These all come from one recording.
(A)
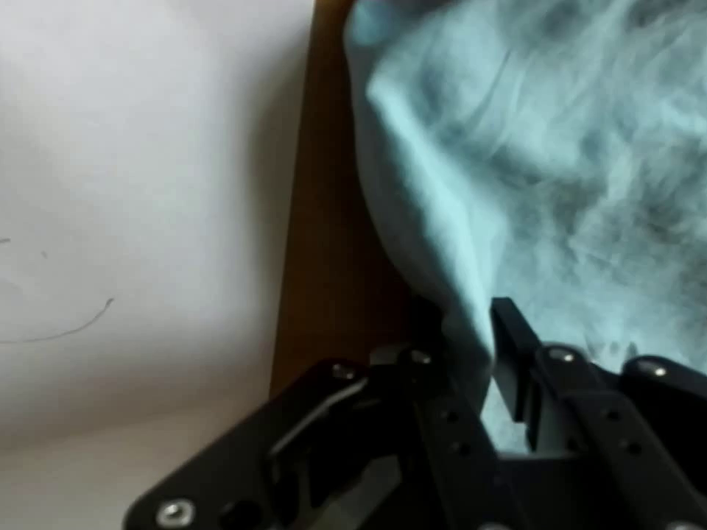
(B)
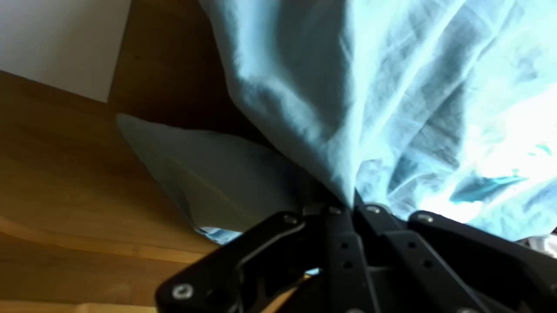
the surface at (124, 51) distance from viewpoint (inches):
10.5
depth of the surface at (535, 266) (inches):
3.7
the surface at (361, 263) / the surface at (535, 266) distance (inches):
2.1
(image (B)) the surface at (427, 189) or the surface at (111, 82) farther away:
surface at (427, 189)
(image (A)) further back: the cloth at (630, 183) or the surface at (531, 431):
cloth at (630, 183)
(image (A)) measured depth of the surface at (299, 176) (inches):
5.5
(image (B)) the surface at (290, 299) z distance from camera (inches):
3.4
